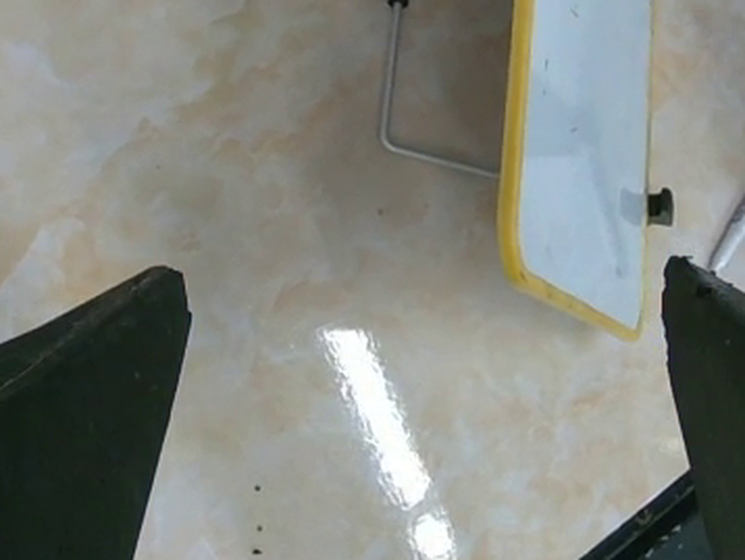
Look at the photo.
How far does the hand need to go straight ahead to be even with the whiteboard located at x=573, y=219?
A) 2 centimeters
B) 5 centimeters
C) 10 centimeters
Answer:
C
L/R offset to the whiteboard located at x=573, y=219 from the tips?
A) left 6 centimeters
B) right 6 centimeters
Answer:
B
